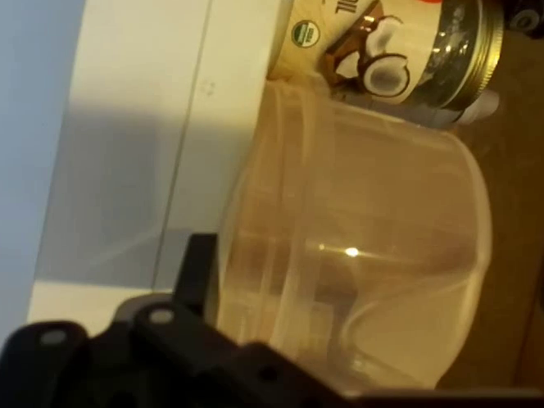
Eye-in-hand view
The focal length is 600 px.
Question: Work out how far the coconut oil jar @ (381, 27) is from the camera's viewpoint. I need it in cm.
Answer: 30.0 cm

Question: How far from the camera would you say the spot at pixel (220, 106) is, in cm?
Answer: 15.9 cm

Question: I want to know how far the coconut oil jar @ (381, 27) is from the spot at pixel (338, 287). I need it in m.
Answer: 0.173 m

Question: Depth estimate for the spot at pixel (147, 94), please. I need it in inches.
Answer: 6.1 in

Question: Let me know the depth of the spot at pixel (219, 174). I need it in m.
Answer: 0.162 m

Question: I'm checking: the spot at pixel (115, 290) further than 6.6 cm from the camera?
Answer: yes

